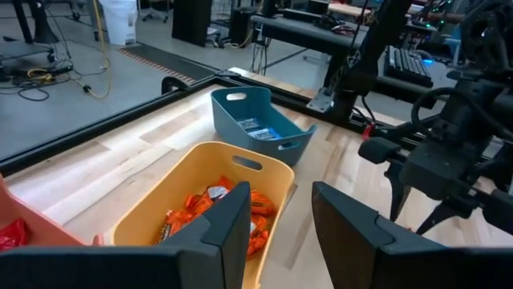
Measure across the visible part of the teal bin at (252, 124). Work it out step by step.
True size ≈ 19.4 cm
Edge pixels: (212, 102), (309, 138)
Apparent size = √((309 − 212)² + (138 − 102)²) = 103 px
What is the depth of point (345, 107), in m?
0.647
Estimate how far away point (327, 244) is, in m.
0.089
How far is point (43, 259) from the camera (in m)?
0.035
